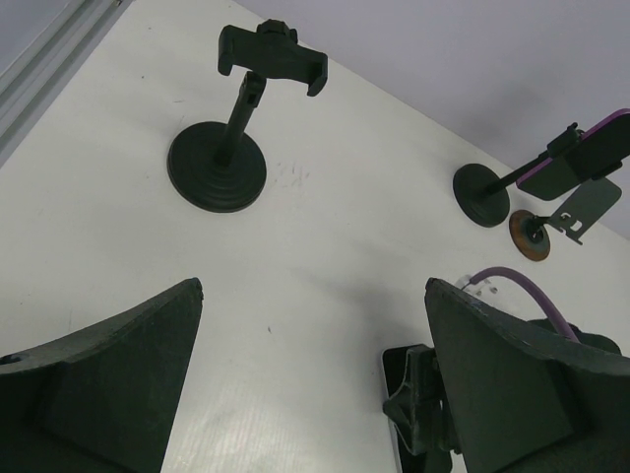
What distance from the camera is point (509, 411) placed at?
0.276ft

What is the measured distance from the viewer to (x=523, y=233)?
63.9 cm

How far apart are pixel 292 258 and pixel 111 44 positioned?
32.8 centimetres

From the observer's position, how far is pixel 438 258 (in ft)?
1.810

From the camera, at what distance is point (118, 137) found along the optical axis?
1.357 ft

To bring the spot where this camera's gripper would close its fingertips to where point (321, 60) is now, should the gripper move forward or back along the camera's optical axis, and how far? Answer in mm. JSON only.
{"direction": "forward", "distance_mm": 129}

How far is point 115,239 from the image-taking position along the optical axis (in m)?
0.377

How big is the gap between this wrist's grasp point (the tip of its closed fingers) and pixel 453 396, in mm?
61

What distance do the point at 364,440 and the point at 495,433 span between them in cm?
36.5

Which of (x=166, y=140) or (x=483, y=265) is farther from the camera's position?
(x=483, y=265)

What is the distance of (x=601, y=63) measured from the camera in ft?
1.694

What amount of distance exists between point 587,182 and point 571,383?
24.34 inches

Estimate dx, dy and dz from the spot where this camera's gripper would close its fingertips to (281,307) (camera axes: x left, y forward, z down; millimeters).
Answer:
(38, 277, 55)

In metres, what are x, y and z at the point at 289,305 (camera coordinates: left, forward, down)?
(0.031, 0.432, 0.070)

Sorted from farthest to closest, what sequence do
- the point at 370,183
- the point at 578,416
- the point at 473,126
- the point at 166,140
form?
the point at 473,126 > the point at 370,183 > the point at 166,140 > the point at 578,416

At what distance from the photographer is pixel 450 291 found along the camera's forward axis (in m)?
0.125

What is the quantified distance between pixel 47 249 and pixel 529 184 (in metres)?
0.561

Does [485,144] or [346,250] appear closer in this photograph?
[346,250]

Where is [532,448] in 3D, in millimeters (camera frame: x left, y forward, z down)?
(-43, 76, 41)

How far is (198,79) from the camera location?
482mm

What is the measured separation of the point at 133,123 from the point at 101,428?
417 mm

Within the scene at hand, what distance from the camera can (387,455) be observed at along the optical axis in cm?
41.9

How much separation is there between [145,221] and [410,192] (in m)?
0.366

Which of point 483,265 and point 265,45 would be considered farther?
point 483,265

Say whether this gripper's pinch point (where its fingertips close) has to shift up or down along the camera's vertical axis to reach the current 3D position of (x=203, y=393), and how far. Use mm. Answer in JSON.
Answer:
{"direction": "down", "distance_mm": 126}

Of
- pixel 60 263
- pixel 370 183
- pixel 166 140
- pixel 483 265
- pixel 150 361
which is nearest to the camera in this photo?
pixel 150 361

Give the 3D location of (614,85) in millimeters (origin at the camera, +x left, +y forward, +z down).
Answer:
(-419, 538, -222)
